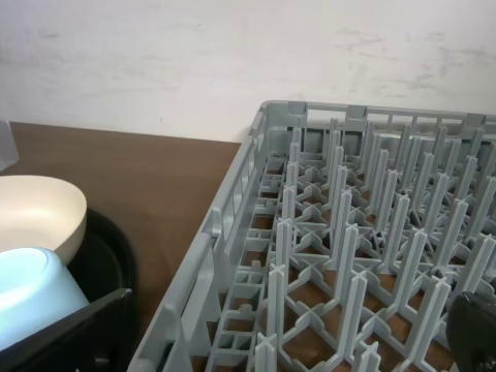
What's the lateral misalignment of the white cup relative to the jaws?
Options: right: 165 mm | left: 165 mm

left: 165 mm

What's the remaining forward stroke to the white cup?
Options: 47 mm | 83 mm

83 mm

